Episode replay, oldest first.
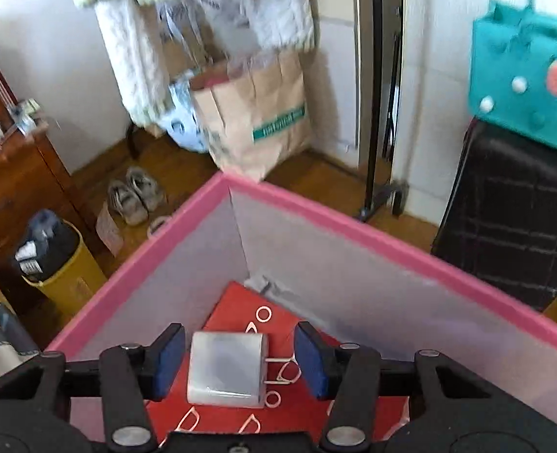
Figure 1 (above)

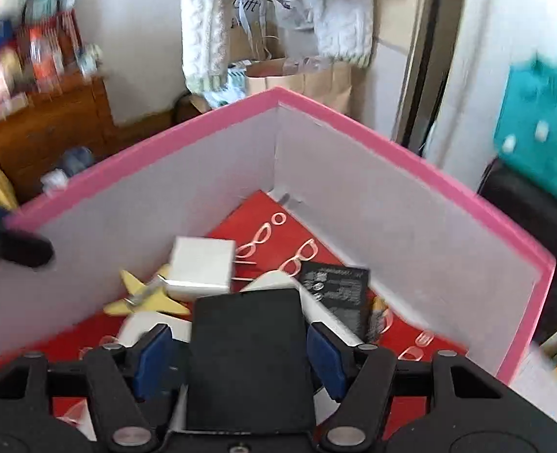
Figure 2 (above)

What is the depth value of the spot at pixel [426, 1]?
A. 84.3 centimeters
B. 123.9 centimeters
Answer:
A.
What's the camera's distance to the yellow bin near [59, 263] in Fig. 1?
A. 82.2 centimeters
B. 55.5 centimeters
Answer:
A.
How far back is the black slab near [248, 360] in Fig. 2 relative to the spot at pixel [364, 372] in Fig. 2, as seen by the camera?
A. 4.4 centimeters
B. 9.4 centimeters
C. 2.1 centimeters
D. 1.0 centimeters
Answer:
B.
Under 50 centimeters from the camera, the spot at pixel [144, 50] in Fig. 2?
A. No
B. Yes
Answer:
A.
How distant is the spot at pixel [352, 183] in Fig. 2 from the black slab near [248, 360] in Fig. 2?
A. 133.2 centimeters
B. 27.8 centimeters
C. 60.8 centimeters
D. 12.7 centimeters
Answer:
D.
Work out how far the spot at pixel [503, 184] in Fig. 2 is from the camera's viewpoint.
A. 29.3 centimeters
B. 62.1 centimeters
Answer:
B.
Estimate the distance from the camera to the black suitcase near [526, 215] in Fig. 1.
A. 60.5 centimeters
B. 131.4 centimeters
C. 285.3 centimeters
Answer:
A.
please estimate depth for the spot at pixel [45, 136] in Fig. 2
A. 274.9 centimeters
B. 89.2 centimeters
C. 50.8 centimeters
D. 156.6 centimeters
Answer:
B.
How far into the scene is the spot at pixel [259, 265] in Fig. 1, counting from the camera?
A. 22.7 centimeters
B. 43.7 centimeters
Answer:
A.
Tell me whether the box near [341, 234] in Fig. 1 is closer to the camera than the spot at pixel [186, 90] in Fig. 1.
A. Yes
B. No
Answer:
A.
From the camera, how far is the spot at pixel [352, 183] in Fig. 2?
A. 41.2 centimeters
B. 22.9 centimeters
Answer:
B.
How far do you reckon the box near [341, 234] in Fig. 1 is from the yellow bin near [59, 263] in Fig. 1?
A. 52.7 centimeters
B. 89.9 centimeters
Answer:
B.
